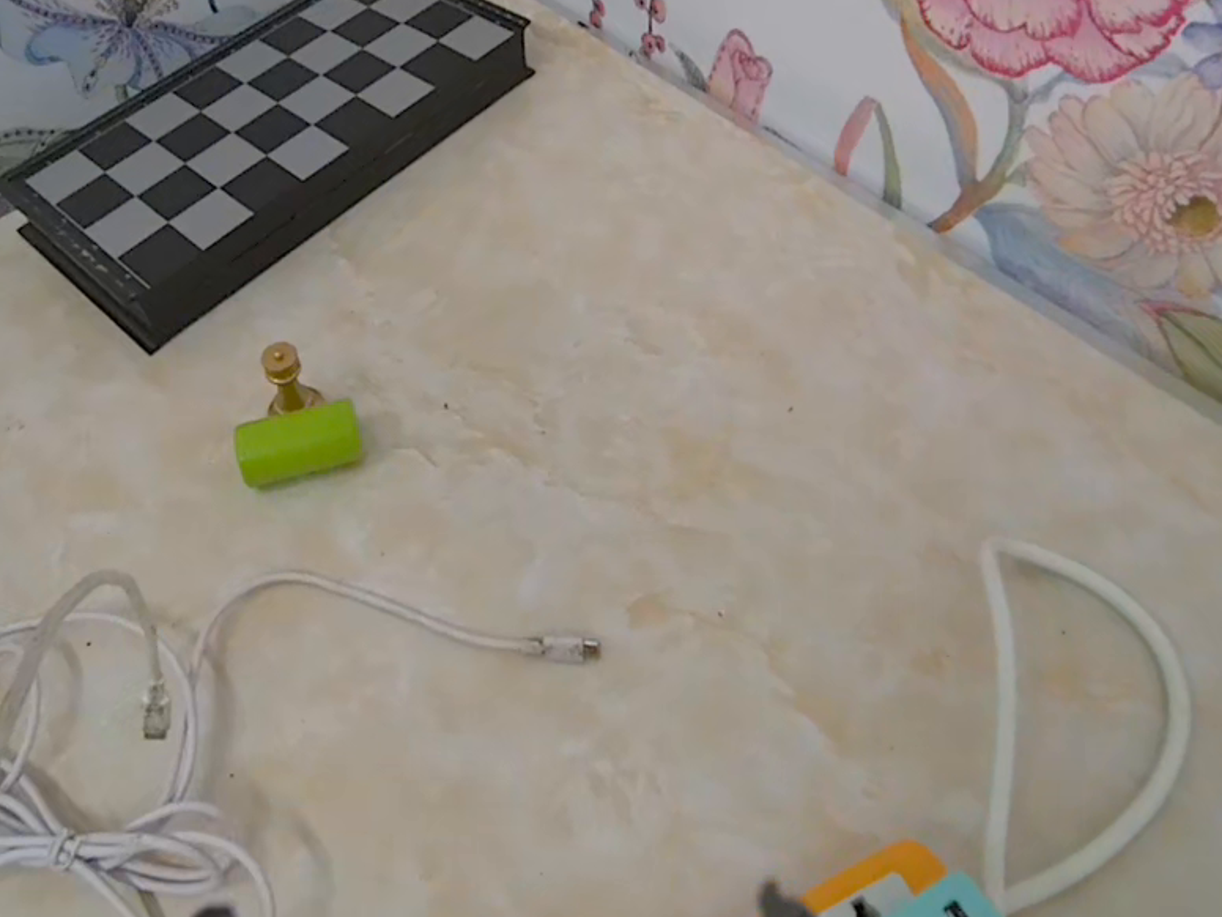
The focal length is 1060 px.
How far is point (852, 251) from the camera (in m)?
0.581
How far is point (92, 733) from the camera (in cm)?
44.7
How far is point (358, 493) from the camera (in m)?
0.511
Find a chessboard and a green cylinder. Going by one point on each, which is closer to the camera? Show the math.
Chessboard: at (208, 174), depth ~ 62.9 cm
Green cylinder: at (303, 443), depth ~ 50.4 cm
Comparison: 50.4 < 62.9
Answer: green cylinder
